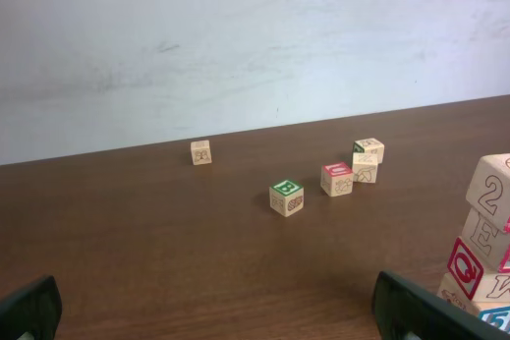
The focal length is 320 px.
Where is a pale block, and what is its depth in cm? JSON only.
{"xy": [500, 187], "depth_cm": 16.2}
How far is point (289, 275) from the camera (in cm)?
31.0
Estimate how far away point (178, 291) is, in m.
0.309
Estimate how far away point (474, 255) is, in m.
0.193
